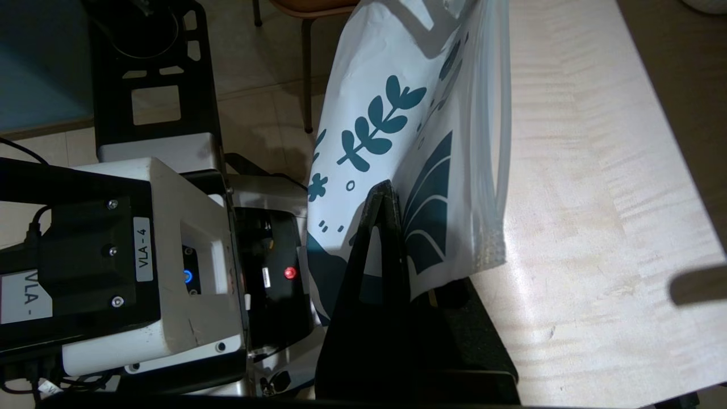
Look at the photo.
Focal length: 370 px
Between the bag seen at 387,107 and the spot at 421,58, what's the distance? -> approx. 0.02 m
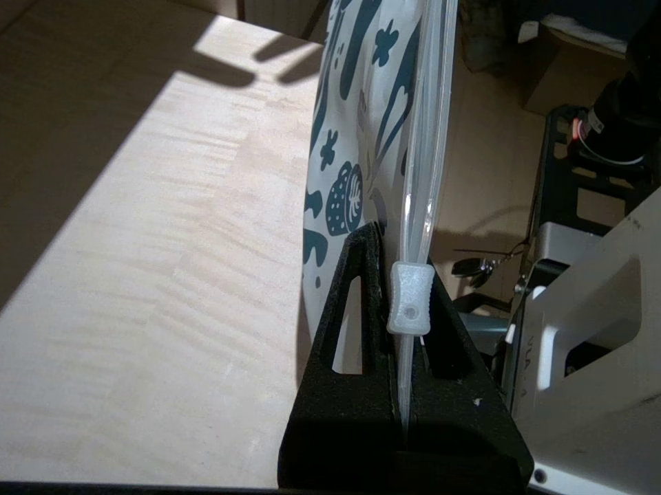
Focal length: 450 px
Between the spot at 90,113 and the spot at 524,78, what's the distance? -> approx. 1.58 m
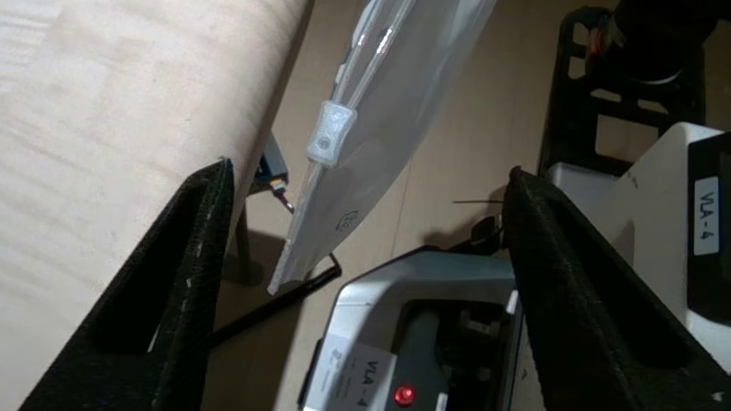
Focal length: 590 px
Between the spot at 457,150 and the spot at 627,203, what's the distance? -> approx. 0.93 m
